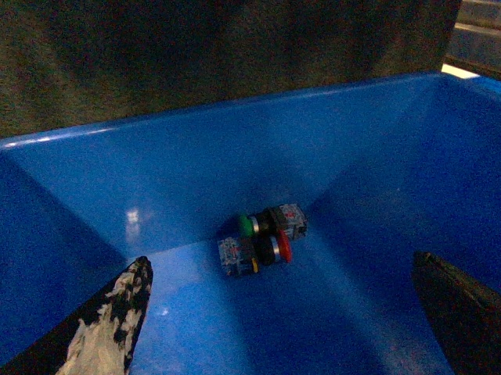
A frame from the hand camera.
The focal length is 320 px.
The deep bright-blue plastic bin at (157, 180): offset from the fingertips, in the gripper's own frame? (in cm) 10.4 cm left; 7.3 cm down; 19.4 cm forward
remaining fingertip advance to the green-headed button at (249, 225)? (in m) 0.210 m
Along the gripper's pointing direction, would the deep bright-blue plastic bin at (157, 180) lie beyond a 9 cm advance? yes
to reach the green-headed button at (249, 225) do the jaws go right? no
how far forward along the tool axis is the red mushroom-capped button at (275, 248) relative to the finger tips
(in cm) 17.9 cm
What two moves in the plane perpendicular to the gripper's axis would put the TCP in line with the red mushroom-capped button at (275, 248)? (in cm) 1.0 cm right; 14.5 cm down
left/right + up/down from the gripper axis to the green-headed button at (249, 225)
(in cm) 1.7 cm left; 13.8 cm down
